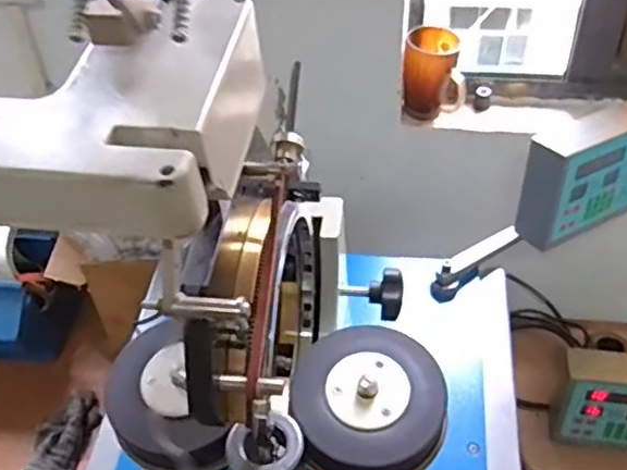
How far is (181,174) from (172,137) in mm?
26

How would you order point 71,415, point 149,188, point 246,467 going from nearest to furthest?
point 149,188 → point 246,467 → point 71,415

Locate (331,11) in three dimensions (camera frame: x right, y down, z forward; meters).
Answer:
(0.026, -0.315, 0.934)

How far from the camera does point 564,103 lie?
991 millimetres

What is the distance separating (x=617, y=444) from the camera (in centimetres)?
95.3

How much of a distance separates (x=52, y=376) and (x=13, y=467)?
0.164m

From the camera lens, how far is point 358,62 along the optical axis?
3.179 ft

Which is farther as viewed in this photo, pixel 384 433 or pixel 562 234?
pixel 562 234

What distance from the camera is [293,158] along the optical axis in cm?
53.5

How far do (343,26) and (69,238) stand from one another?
544 mm

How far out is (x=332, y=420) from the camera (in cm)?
53.9

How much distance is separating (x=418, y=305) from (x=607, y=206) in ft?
0.962

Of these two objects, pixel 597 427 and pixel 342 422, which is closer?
pixel 342 422

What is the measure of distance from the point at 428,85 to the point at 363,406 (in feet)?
1.804

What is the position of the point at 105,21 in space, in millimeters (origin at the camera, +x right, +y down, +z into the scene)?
(-85, -87, 273)

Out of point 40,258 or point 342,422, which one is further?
point 40,258

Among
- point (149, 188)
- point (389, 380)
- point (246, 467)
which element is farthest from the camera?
point (389, 380)

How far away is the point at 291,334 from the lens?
2.309 ft

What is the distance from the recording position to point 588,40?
0.941 metres

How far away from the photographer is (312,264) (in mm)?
718

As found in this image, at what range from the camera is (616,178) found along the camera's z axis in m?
0.866

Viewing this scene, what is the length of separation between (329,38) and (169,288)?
0.693m

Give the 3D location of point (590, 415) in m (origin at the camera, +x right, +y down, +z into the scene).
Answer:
(0.401, 0.261, 0.937)
